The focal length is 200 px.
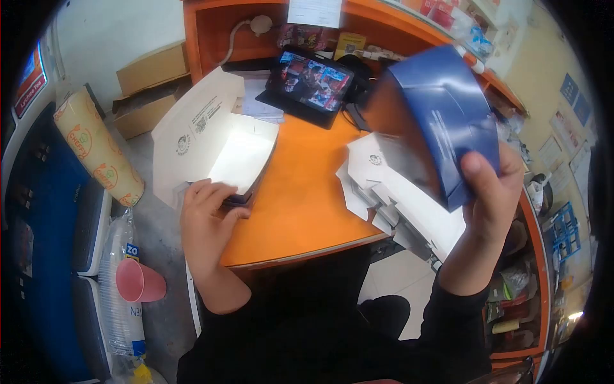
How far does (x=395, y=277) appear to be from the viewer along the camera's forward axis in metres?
1.09

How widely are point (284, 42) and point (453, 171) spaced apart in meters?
0.72

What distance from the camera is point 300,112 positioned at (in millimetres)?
602

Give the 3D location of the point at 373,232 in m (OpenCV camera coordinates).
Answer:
(0.157, 0.094, 0.414)

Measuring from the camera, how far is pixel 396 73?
0.09m

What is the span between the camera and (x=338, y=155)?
1.713 feet

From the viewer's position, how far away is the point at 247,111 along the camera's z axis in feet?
1.72

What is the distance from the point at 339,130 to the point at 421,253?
413 mm

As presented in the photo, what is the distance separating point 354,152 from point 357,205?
0.13 m

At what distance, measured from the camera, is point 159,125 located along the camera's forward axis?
8.23 inches

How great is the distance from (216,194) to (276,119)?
358mm

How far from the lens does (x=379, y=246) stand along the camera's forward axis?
107.4 centimetres

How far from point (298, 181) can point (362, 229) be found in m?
0.18

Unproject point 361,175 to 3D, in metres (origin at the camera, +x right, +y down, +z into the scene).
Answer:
(0.129, -0.033, 0.418)

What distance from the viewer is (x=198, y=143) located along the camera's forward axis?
313 millimetres

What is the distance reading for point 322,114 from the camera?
1.954 feet

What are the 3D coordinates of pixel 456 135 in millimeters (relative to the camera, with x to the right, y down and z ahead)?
(98, -35, 94)
